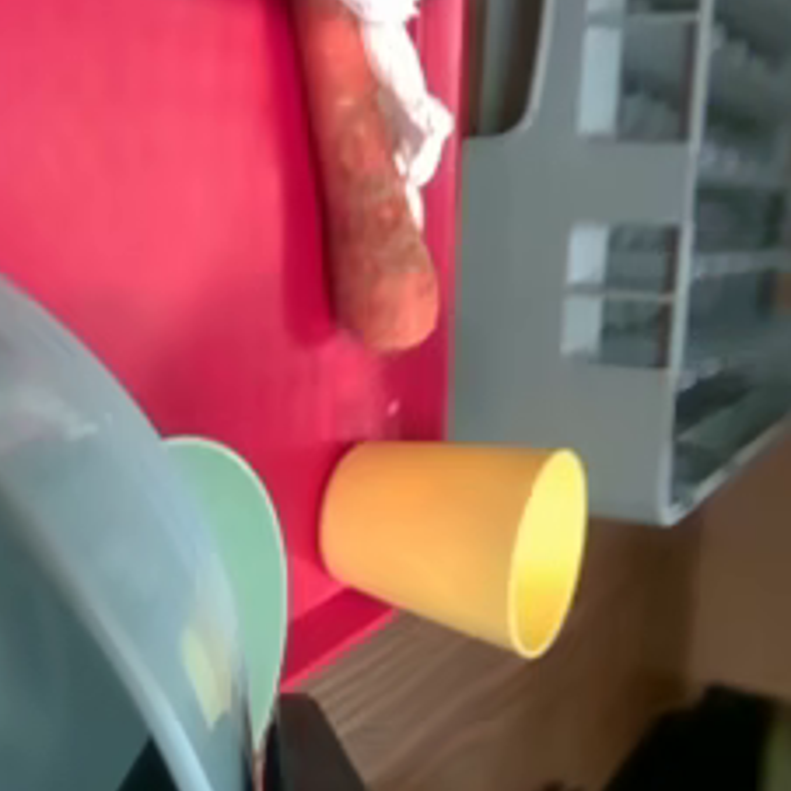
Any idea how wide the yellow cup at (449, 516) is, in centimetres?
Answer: The yellow cup at (449, 516): about 6.2 centimetres.
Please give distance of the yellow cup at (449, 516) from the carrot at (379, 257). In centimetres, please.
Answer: Somewhere around 9.2 centimetres.
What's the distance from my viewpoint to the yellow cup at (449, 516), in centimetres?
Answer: Approximately 38.8 centimetres.
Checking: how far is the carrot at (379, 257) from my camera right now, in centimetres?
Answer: 39.3 centimetres.
